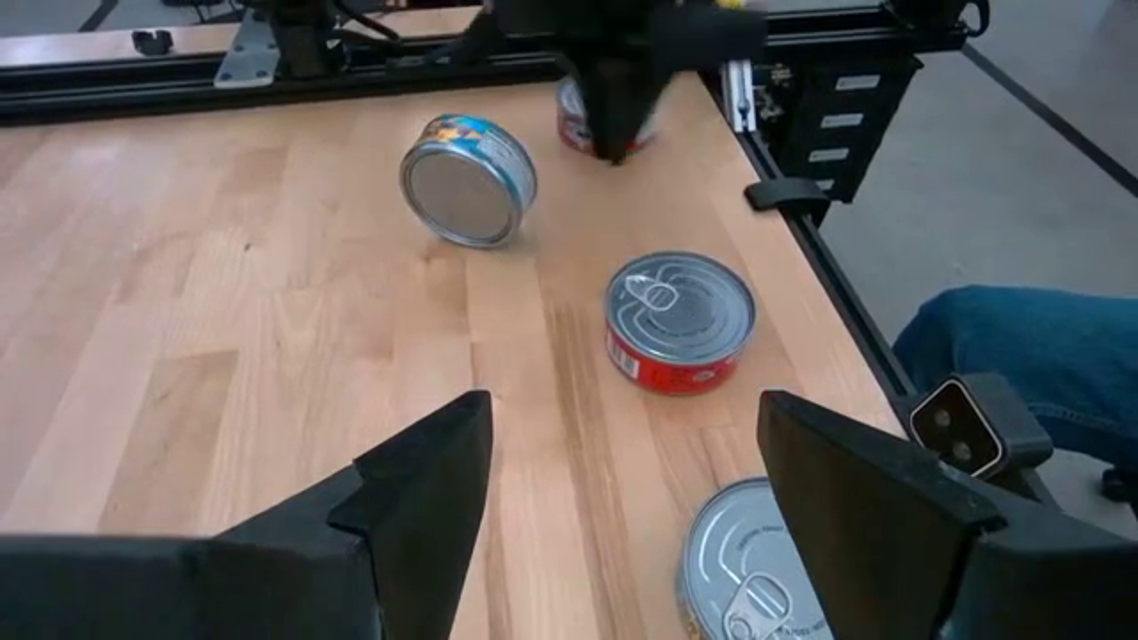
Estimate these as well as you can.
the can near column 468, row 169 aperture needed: 3.1 inches.
